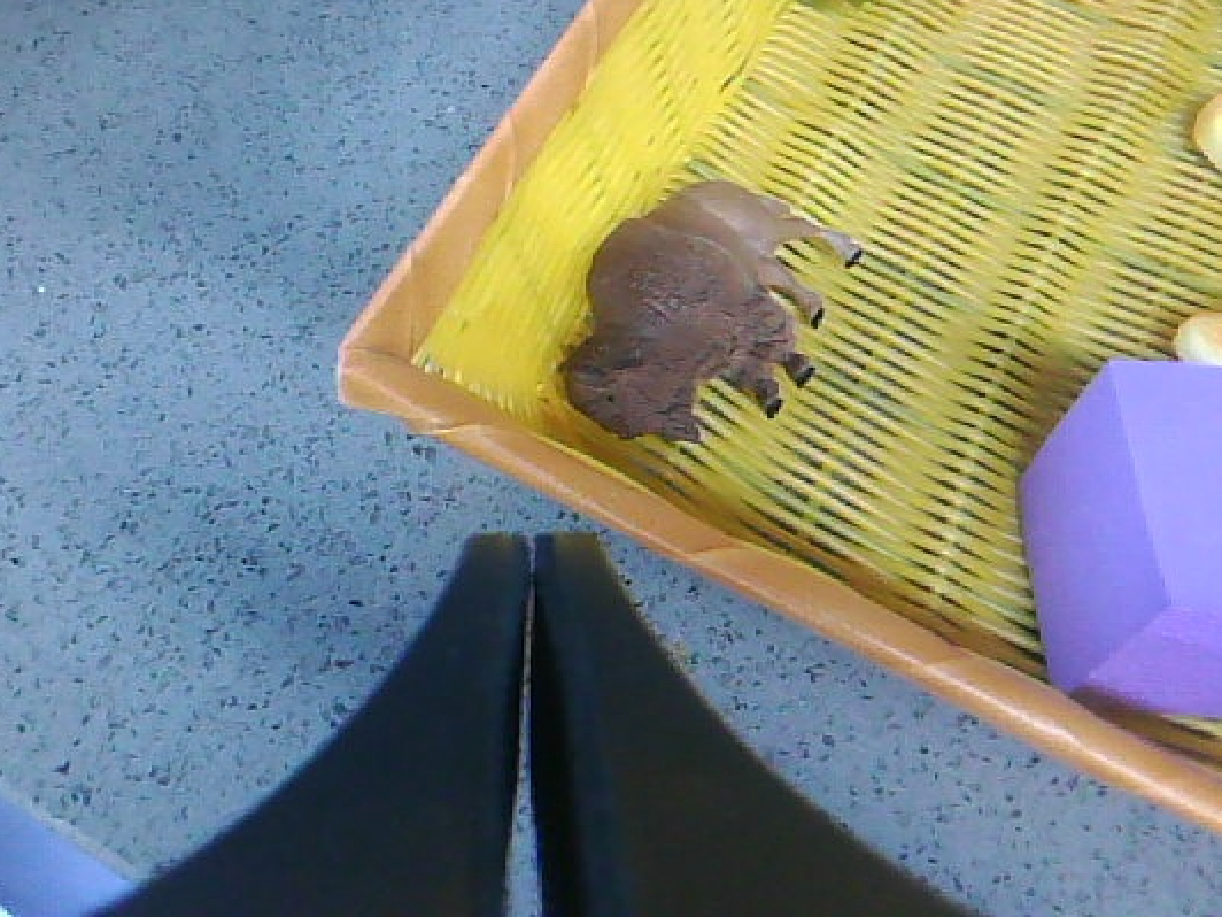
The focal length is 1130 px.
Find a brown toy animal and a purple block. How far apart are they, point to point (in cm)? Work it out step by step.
Brown toy animal: at (694, 309), depth ≈ 27.8 cm
Purple block: at (1158, 538), depth ≈ 22.8 cm
Difference in the image plane ≈ 9.8 cm
Depth difference = 27.8 − 22.8 = 5.0 cm
Straight-line distance = √(difference in the image plane² + depth difference²) = √(9.8² + 5.0²) = 11.0 cm
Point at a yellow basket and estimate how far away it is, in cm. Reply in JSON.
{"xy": [492, 417], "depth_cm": 22.0}
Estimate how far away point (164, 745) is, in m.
0.27
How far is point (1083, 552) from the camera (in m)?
0.26
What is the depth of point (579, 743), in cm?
7.5
